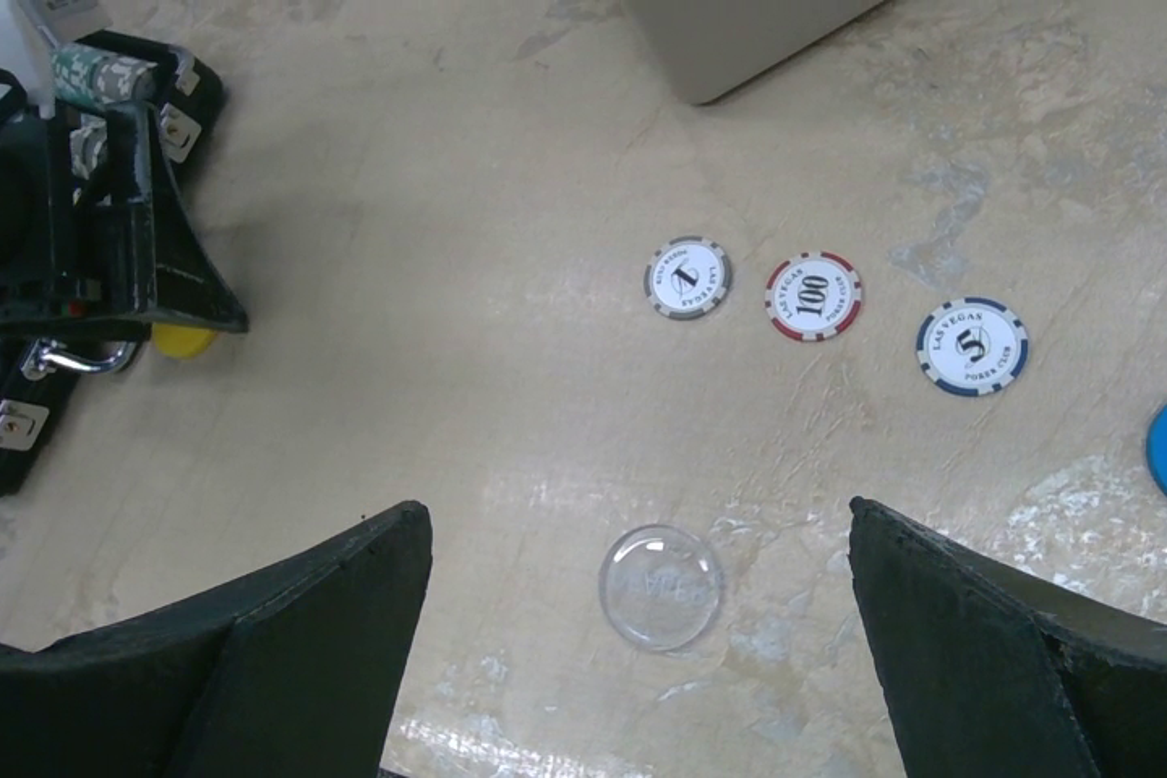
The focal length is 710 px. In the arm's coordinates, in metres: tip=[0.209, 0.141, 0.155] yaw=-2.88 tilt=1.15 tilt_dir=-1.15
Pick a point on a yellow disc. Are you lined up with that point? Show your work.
Yellow disc: pixel (180, 347)
Where the gripper would land if lowered vertically: (762, 569)
Gap right in the picture ≈ -0.327 m
Gap up in the picture ≈ 0.130 m
Picture right, in the arm's axes = (cos(yaw), sin(yaw)) = (cos(-2.88), sin(-2.88)) = (-0.966, -0.259)
Picture up, in the arm's axes = (-sin(yaw), cos(yaw)) = (0.259, -0.966)
Move = gap right × picture right + gap up × picture up = -0.327 × (-0.966, -0.259) + 0.130 × (0.259, -0.966) = (0.350, -0.041) m
Goal = tip + move = (0.209, 0.141) + (0.350, -0.041) = (0.559, 0.100) m
Distance to move = √(0.350² + (-0.041)²) = 0.352 m
Lined up (within 0.02 m)? 0.352 ≥ 0.02, so no
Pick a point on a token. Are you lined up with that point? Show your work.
Token: pixel (973, 336)
Where the gripper would land if lowered vertically: (762, 569)
Gap right in the picture ≈ 0.088 m
Gap up in the picture ≈ 0.086 m
Picture right, in the arm's axes = (cos(yaw), sin(yaw)) = (cos(-2.88), sin(-2.88)) = (-0.966, -0.259)
Picture up, in the arm's axes = (-sin(yaw), cos(yaw)) = (0.259, -0.966)
Move = gap right × picture right + gap up × picture up = 0.088 × (-0.966, -0.259) + 0.086 × (0.259, -0.966) = (-0.063, -0.106) m
Goal = tip + move = (0.209, 0.141) + (-0.063, -0.106) = (0.146, 0.035) m
Distance to move = √((-0.063)² + (-0.106)²) = 0.123 m
Lined up (within 0.02 m)? 0.123 ≥ 0.02, so no
